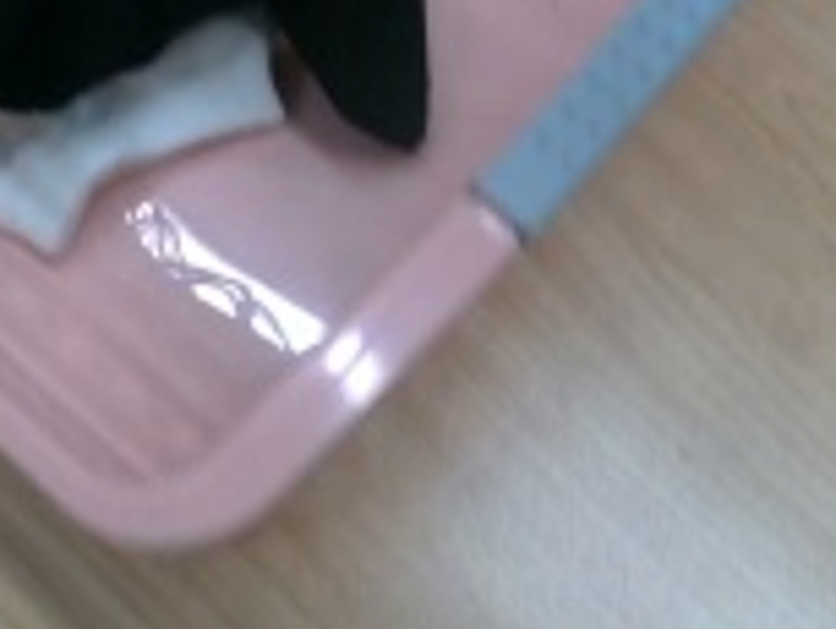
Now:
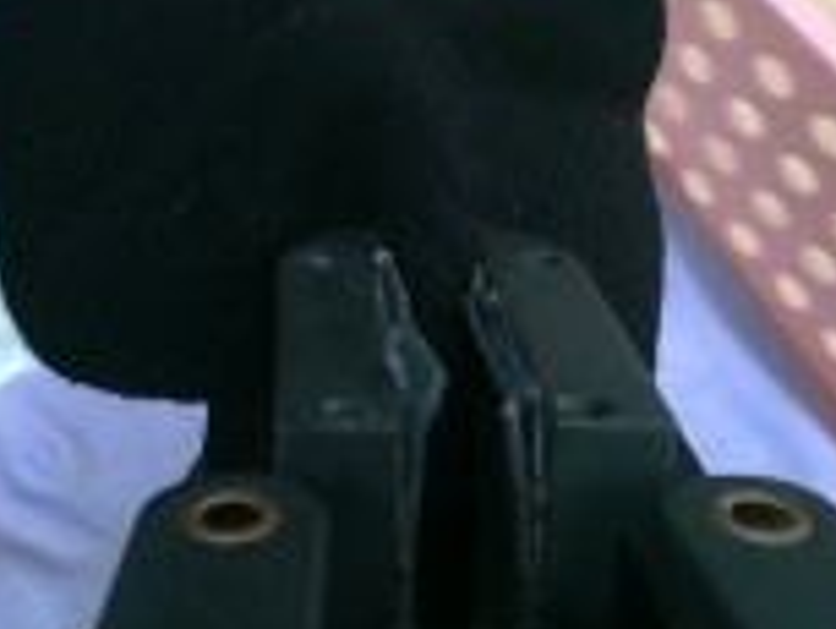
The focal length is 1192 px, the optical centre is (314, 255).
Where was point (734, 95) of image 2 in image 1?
out of view
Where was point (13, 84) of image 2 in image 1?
out of view
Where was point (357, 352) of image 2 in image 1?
on the gripper
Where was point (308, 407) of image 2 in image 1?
on the gripper
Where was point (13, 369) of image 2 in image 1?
out of view
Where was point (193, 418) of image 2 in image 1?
out of view
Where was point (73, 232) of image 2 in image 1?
out of view
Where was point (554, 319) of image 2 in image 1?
on the gripper
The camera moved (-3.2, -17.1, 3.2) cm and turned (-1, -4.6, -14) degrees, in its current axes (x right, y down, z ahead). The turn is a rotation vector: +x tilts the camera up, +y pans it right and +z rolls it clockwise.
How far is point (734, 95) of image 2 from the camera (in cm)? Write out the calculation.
Same point in image 1: out of view, so can't triangulate
Depth by eye: about 23.2 cm
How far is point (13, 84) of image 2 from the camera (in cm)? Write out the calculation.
Same point in image 1: out of view, so can't triangulate
Depth by eye: about 13.6 cm
